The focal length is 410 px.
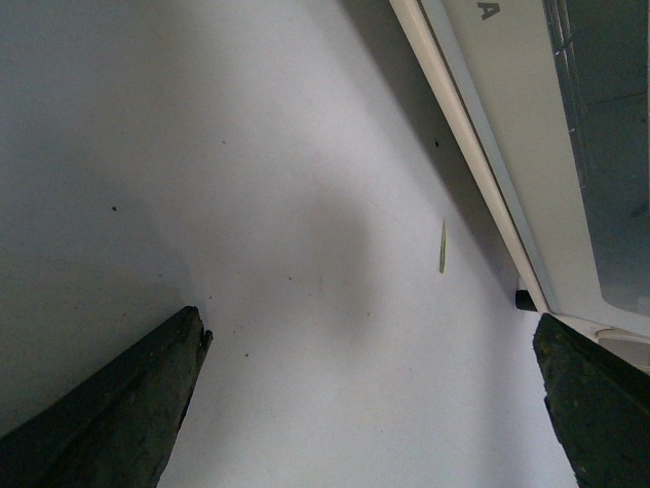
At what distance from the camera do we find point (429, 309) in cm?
21.3

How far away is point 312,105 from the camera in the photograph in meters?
0.138

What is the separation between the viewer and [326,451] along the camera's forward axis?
0.140 metres

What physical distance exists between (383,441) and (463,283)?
0.118 m

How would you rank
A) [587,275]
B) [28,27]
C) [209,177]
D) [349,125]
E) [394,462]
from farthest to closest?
1. [587,275]
2. [394,462]
3. [349,125]
4. [209,177]
5. [28,27]

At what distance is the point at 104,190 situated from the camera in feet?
0.280

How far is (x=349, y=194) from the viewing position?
0.511 feet

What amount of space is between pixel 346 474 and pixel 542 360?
91 mm

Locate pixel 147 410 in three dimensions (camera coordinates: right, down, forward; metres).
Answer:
(-0.033, 0.031, 0.075)

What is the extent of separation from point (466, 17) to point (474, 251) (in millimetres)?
170

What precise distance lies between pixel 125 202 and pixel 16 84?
0.091ft

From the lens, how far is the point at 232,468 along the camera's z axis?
10.8 centimetres

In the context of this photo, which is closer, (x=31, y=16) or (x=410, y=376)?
(x=31, y=16)

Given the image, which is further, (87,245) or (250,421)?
(250,421)

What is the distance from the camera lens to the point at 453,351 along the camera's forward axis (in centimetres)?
23.8

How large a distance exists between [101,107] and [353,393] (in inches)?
4.92

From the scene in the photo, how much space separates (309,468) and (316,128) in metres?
0.113

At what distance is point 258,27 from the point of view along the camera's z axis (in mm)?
119

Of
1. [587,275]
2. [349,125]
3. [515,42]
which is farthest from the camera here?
[587,275]

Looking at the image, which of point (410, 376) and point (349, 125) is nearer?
point (349, 125)

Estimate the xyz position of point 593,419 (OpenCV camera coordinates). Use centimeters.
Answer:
(5.2, 3.4, 7.9)

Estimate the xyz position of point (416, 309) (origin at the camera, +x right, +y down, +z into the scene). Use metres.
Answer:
(0.045, 0.032, 0.201)

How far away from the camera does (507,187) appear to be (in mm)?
186
